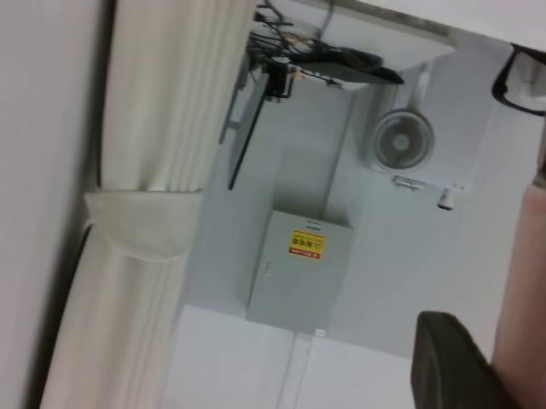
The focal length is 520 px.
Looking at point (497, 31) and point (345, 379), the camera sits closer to point (497, 31).
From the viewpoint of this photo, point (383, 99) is 10 feet away.
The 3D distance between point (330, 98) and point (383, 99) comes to 1 foot.
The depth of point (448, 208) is 11 feet.
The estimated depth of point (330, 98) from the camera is 10 feet.
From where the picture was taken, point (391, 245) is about 11 feet away.
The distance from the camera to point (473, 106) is 10 feet.
